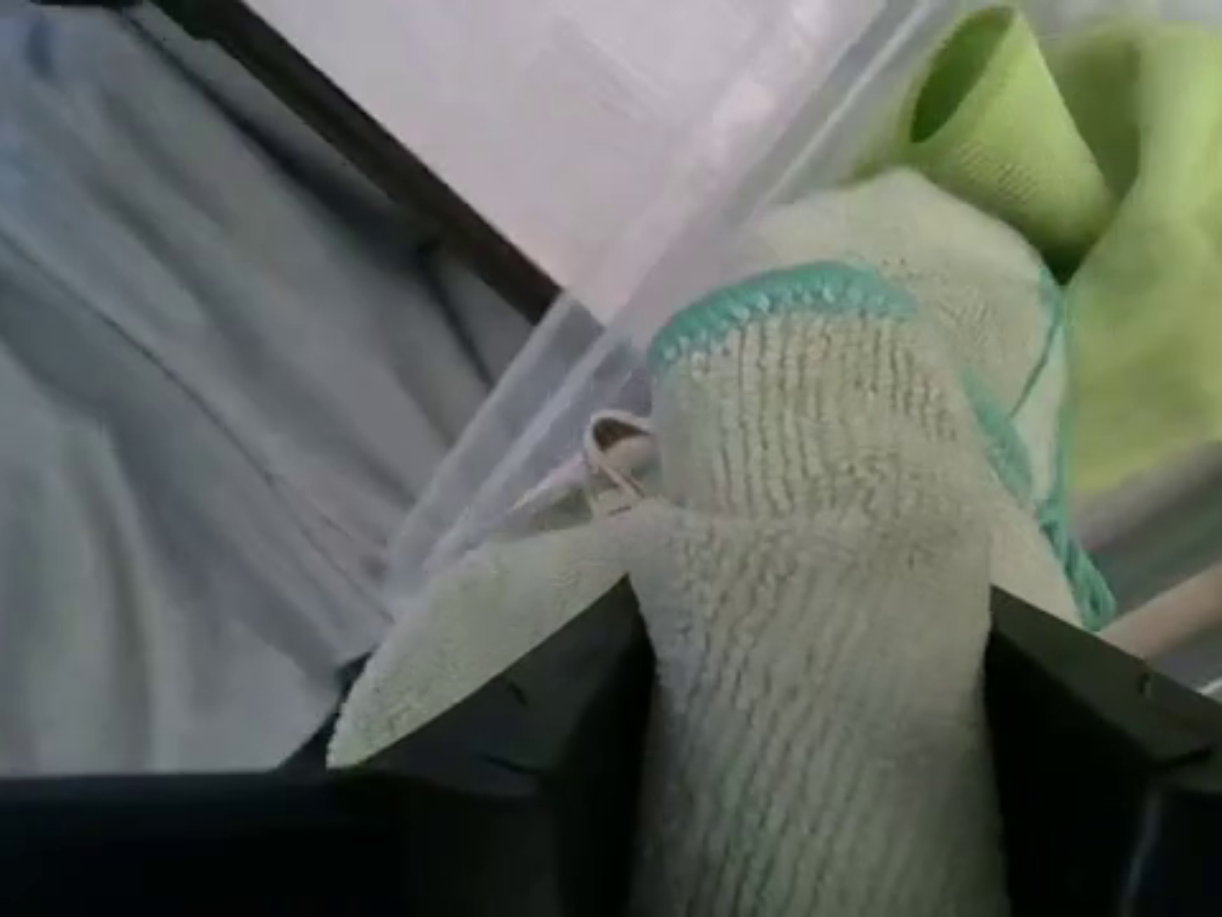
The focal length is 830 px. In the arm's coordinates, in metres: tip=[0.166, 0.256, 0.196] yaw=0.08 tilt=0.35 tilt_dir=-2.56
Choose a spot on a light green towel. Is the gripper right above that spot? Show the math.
Light green towel: at (828, 508)
Going straight down, the gripper lands at: (807, 603)
Gap right in the image ≈ 0.004 m
Gap up in the image ≈ 0.025 m
Image right, in the arm's axes = (cos(yaw), sin(yaw)) = (cos(0.08), sin(0.08)) = (0.997, 0.080)
Image up, in the arm's axes = (-sin(yaw), cos(yaw)) = (-0.080, 0.997)
Move = gap right · image right + gap up · image up = 0.004 · (0.997, 0.080) + 0.025 · (-0.080, 0.997) = (0.002, 0.025) m
Goal = tip + move = (0.166, 0.256) + (0.002, 0.025) = (0.168, 0.281) m
Length of the move = √(0.002² + 0.025²) = 0.025 m
Lined up (within 0.02 m)? 0.025 ≥ 0.02, so no
